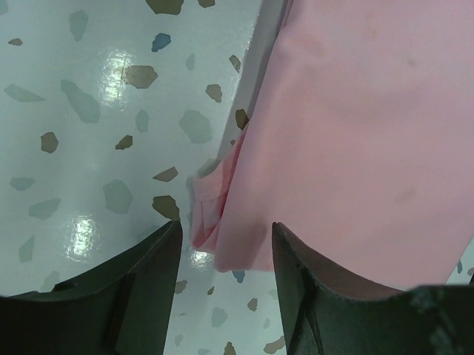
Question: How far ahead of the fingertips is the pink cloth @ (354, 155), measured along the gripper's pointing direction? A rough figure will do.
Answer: Roughly 0.04 metres ahead of the tips.

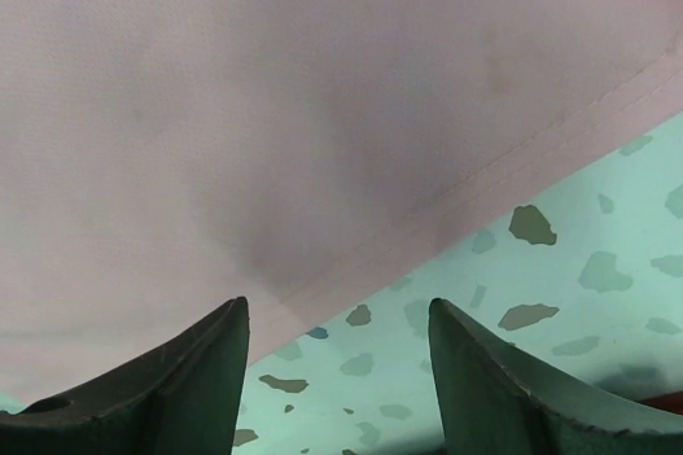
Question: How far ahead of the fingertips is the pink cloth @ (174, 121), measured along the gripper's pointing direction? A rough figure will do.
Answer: Roughly 0.03 metres ahead of the tips.

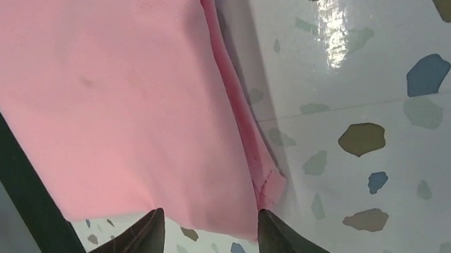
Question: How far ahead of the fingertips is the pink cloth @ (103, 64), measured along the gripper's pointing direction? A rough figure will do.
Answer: Roughly 0.07 metres ahead of the tips.

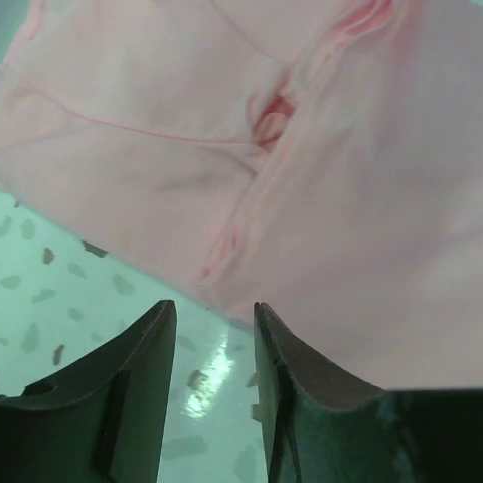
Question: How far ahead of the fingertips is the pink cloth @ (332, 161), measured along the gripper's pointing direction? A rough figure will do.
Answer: Roughly 0.11 metres ahead of the tips.

